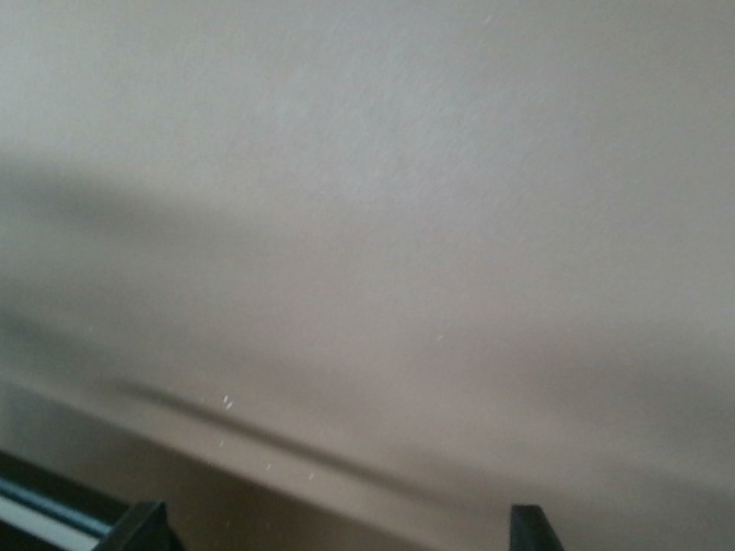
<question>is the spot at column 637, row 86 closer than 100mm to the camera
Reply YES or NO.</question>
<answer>NO</answer>
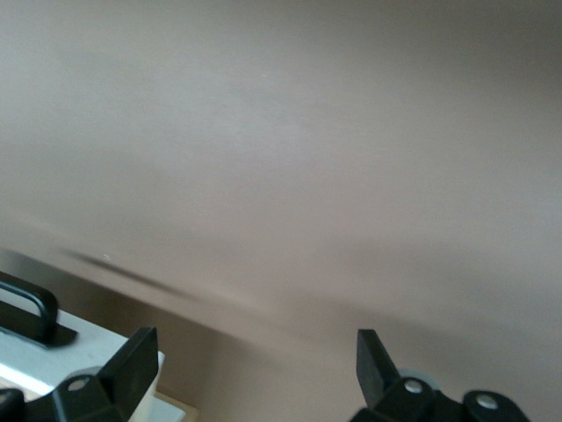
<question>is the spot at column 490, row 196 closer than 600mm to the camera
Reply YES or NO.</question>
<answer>YES</answer>
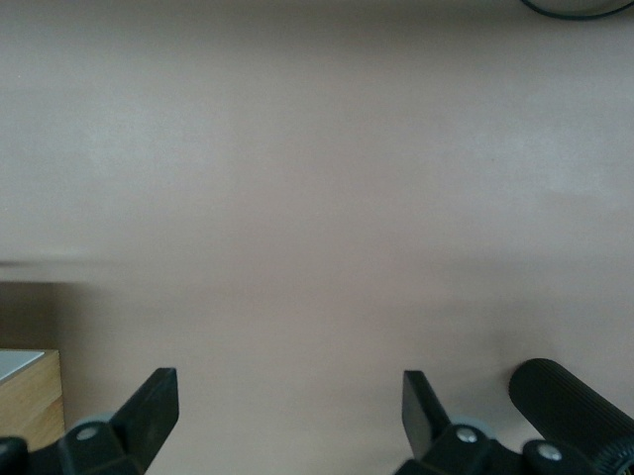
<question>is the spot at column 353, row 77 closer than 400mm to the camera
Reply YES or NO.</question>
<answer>NO</answer>
